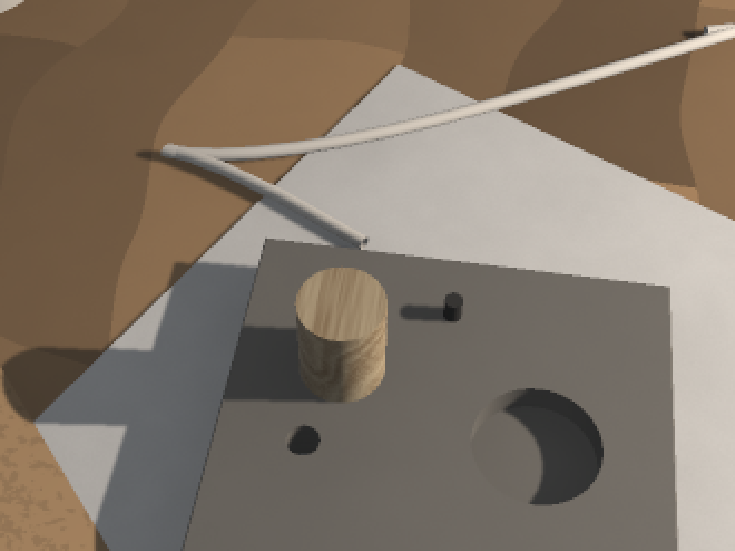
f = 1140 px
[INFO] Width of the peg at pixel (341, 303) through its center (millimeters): 26 mm
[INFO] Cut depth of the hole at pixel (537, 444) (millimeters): 10 mm
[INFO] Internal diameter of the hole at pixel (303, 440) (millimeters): 10 mm
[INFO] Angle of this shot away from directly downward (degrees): 38 degrees
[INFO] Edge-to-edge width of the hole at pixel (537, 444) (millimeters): 38 mm
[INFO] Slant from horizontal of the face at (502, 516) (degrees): 0 degrees
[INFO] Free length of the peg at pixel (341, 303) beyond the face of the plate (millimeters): 32 mm
